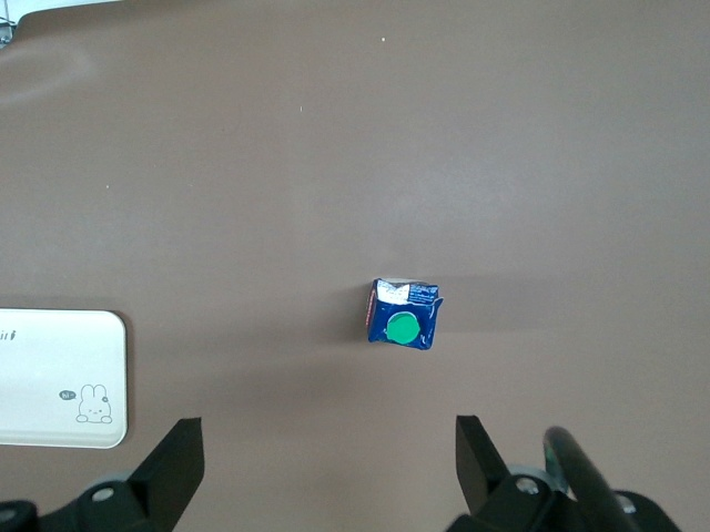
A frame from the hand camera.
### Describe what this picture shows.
A small blue package with a green circle sits on a plain grey-brown surface, with part of a white rounded object at the left and black gripper fingers at the bottom.

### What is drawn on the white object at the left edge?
A cartoon rabbit outline

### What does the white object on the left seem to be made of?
It seems to be made of smooth, glossy plastic.

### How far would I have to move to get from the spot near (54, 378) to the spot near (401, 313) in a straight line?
Roughly 601 millimeters

